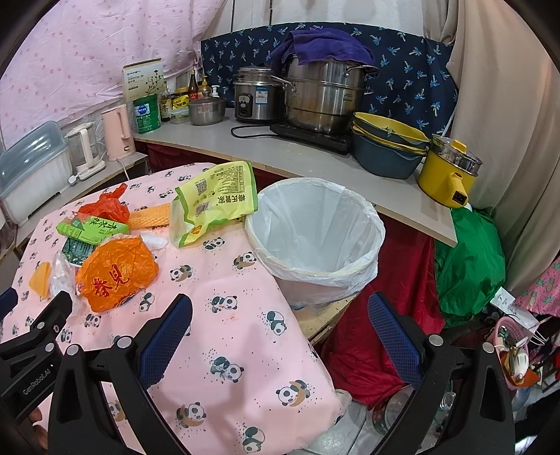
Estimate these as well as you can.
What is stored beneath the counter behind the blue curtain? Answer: The curtain beneath the counter is dark red, not blue, and what is behind it cannot be seen.
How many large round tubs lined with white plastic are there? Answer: One tub.
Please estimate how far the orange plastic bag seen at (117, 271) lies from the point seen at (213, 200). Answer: About 0.190 m.
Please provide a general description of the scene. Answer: The photo shows a cluttered domestic kitchen area with a cloth-covered table in the foreground and a counter along the back. Various bags and cloth-like items lie on the table beside a large lined tub, while pots, basins and small containers stand on the counter. Curtains hang on both sides, and black gripper parts are visible at the lower edges.
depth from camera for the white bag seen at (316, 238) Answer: I'd say 0.556 m.
